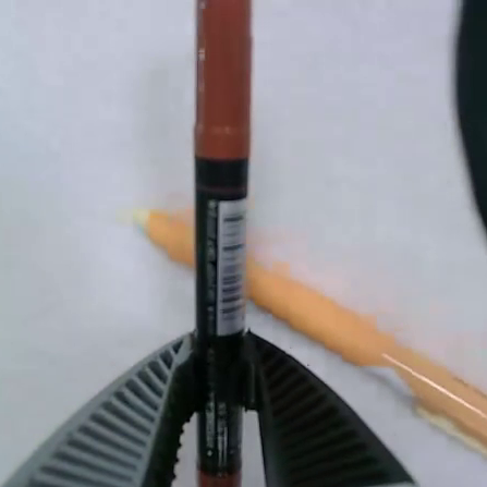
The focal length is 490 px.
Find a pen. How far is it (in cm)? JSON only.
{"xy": [223, 33], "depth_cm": 9.6}
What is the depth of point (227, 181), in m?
0.104
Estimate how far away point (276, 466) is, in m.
0.091
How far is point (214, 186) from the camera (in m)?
0.105
